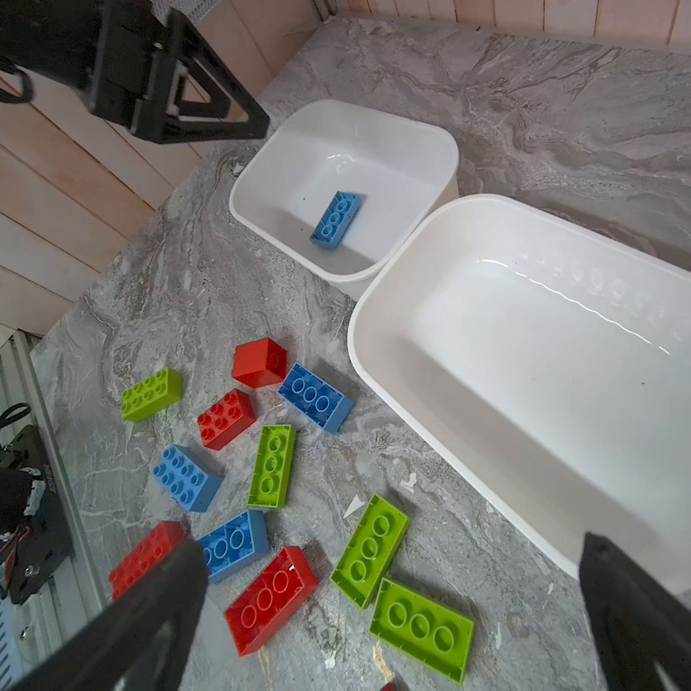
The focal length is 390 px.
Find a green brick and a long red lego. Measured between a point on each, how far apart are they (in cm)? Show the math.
Green brick: pixel (376, 538), depth: about 28.1 cm
Long red lego: pixel (280, 588), depth: about 28.3 cm
Difference in the image plane: about 7.9 cm
Depth difference = 28.3 - 28.1 = 0.2 cm
Straight-line distance = sqrt(difference in the image plane^2 + depth difference^2) = sqrt(7.9^2 + 0.2^2) = 7.9 cm
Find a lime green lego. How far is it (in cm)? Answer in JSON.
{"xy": [158, 392], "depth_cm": 41.4}
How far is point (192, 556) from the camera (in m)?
0.088
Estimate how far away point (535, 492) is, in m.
0.259
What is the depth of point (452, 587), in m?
0.260
